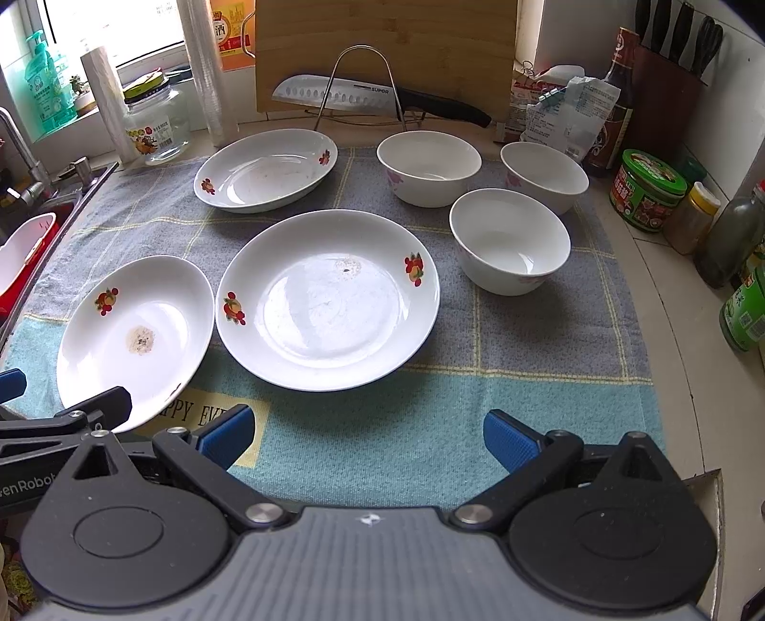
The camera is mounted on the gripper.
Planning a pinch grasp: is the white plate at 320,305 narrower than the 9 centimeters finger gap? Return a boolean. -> false
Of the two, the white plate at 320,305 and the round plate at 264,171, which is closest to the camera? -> the white plate
